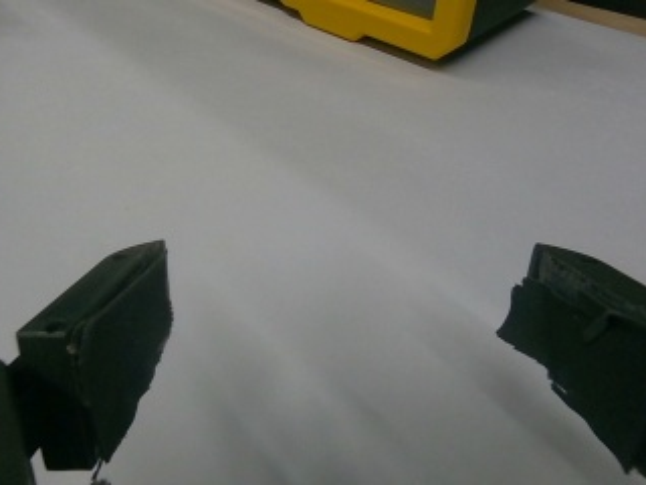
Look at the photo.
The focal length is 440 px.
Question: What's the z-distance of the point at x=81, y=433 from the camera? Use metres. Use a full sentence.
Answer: Measured from the camera, the point at x=81, y=433 is 0.064 m away.

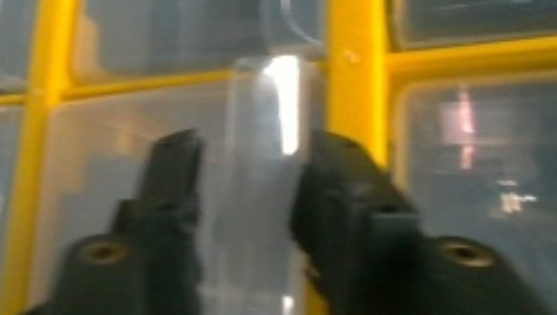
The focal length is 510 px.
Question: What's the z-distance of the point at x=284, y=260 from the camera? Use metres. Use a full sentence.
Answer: Measured from the camera, the point at x=284, y=260 is 0.096 m away.

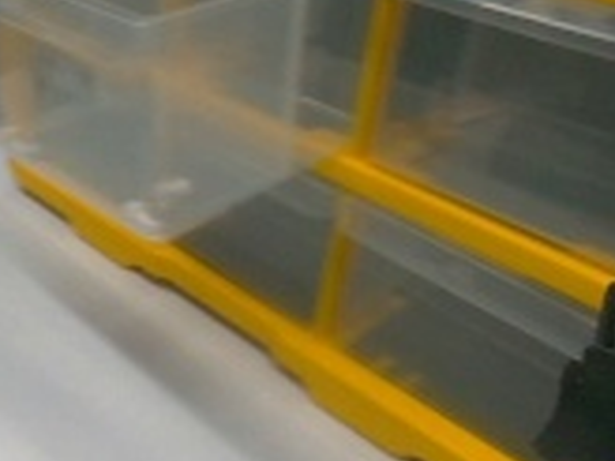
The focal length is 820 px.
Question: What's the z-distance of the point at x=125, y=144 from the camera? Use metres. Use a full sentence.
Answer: Measured from the camera, the point at x=125, y=144 is 0.264 m away.

